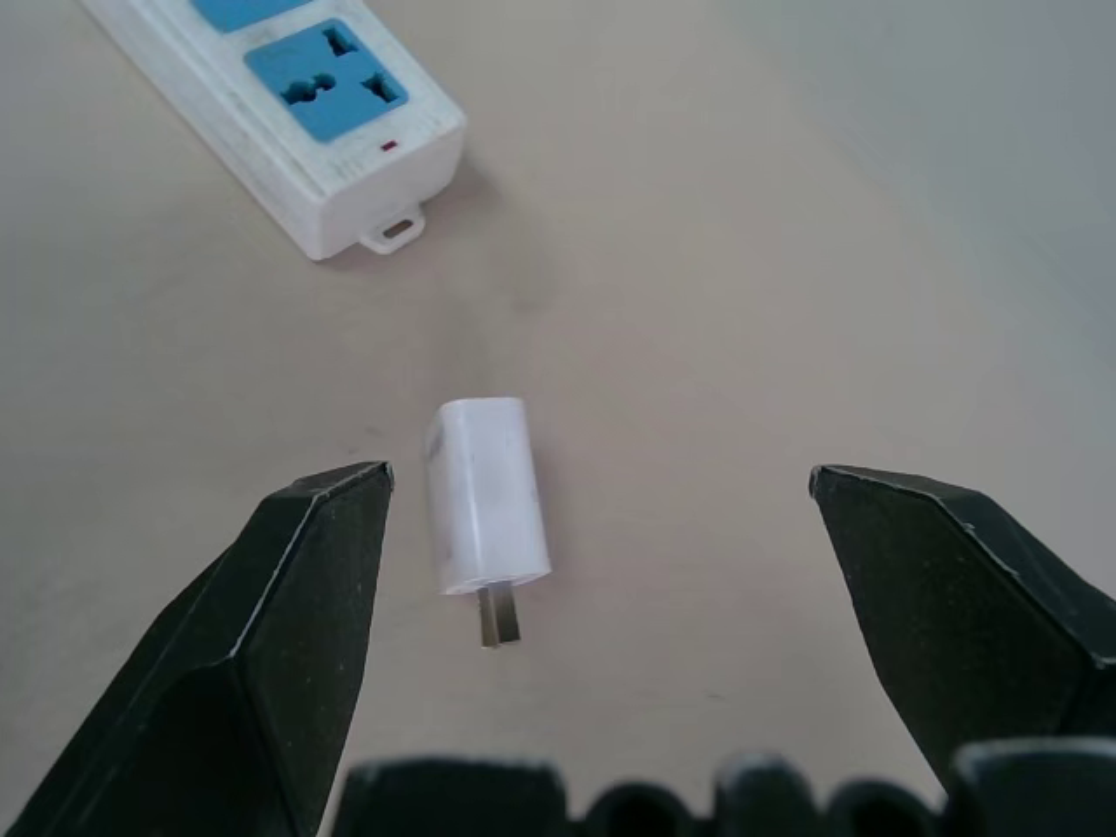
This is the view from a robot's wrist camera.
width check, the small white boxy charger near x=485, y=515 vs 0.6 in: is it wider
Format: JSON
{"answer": true}
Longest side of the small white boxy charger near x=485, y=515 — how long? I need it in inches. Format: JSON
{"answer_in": 2.5}
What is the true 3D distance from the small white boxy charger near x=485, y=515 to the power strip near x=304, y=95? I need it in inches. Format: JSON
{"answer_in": 4.9}
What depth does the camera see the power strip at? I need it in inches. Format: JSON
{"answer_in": 7.4}
